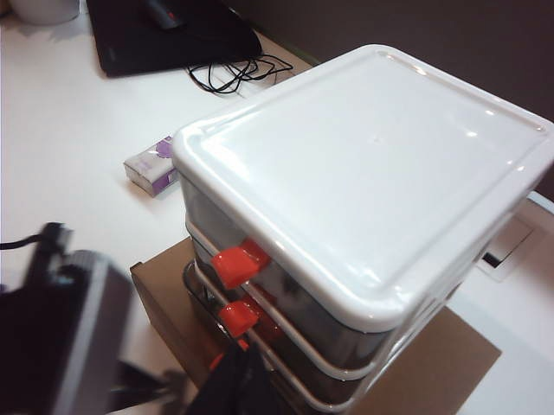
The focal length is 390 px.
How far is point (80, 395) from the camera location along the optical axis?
129 mm

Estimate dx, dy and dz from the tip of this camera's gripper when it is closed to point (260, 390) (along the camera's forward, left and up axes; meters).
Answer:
(-0.016, -0.005, 0.000)

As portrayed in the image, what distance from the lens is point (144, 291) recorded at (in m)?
0.316

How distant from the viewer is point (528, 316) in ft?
1.370

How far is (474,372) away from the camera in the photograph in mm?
282

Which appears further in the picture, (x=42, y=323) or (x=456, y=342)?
(x=456, y=342)

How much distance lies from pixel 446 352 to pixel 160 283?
22.3 centimetres

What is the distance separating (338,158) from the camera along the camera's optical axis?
18.4 cm

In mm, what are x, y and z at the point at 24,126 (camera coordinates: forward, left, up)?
(579, 377, 117)

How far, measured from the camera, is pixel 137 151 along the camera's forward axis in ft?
1.827

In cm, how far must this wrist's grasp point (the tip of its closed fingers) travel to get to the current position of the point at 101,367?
7.3

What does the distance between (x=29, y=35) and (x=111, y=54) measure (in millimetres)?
220

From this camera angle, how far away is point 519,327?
40.8cm

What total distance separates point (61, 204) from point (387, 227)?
0.449m

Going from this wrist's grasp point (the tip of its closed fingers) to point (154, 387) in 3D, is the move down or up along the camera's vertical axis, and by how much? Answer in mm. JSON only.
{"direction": "down", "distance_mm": 75}

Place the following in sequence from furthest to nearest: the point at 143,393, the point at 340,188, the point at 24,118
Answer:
the point at 24,118 → the point at 143,393 → the point at 340,188

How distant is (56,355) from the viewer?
0.131 meters

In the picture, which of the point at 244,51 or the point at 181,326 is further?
the point at 244,51

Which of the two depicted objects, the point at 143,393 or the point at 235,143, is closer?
the point at 235,143

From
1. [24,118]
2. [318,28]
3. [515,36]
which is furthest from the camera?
[318,28]

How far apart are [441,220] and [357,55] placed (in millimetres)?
135

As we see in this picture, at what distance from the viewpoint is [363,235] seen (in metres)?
0.155

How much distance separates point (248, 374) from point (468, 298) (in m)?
0.406

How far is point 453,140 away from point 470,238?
0.063m

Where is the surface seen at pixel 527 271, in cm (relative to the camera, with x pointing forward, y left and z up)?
(45.7, -28.4, -7.5)

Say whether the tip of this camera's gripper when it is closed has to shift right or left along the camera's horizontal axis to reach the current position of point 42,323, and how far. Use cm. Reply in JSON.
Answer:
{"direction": "left", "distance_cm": 7.6}

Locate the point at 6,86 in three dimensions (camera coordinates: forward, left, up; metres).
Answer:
(0.647, 0.453, 0.198)
